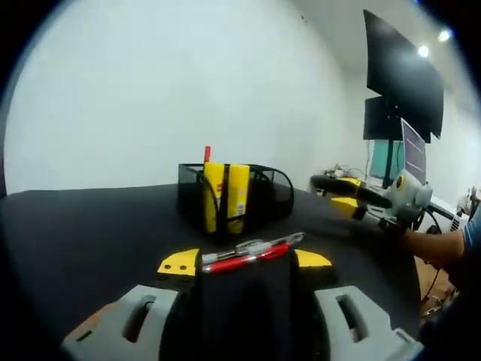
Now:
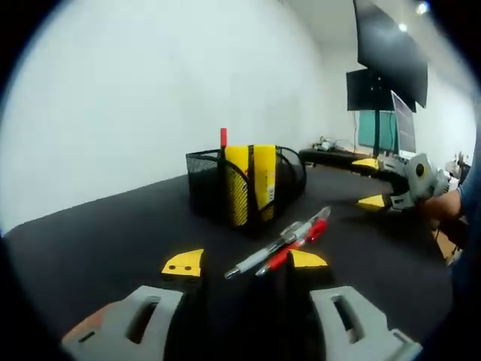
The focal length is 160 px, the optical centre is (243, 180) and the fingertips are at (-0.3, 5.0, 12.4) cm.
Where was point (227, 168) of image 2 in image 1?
[204, 181]
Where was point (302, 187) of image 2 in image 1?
[289, 207]
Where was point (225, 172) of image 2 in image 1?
[202, 185]
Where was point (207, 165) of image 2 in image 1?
[190, 177]
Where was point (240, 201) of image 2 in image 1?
[210, 212]
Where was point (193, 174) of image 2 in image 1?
[181, 184]
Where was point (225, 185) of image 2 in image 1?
[202, 196]
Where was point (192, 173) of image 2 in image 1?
[181, 182]
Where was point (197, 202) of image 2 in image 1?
[182, 209]
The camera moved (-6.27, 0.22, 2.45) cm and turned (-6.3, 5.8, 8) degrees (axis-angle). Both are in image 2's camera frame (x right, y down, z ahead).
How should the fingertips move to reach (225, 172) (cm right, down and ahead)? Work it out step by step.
In image 1: (202, 185)
Lens distortion: small
Without the rotation = (202, 185) rotated by (6.3, -5.8, -8) degrees = (184, 174)
Parallax in x = 184 - 225 = -41 px
Pixels from centre = 184 - 243 = -59 px
Depth = (focal length * move right - pixels from centre * move ahead) / parallax = (160 * (-6.27) - (-59) * 2.45) / (-41) = (-1003.2 - (-144.55)) / (-41) = -858.65 / (-41) = 20.9 cm
Right of the camera = (x - centre x) * depth / focal length = (225 - 243) * 20.9 / 160 = -2.4 cm
Down from the camera = (y - centre y) * depth / focal length = (172 - 180) * 20.9 / 160 = -1.0 cm
Offset = (right, down, depth) - fingertips = (-2.4, -1.0, 20.9) - (-0.3, 5.0, 12.4) = (-2.1, -6.0, 8.5) cm
Is that point where the fingertips would close? no
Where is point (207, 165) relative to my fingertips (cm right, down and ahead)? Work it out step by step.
In image 1: (190, 177)
Lens distortion: small
Without the rotation = (190, 177) rotated by (6.3, -5.8, -8) degrees = (170, 168)
Parallax in x = 170 - 207 = -37 px
Pixels from centre = 170 - 243 = -73 px
Depth = (focal length * move right - pixels from centre * move ahead) / parallax = (160 * (-6.27) - (-73) * 2.45) / (-37) = (-1003.2 - (-178.85)) / (-37) = -824.35 / (-37) = 22.3 cm
Right of the camera: about -5.2 cm
Down from the camera: about -2.1 cm
Offset = (right, down, depth) - fingertips = (-5.2, -2.1, 22.3) - (-0.3, 5.0, 12.4) = (-4.9, -7.1, 9.9) cm
Is that point where the fingertips would close? no
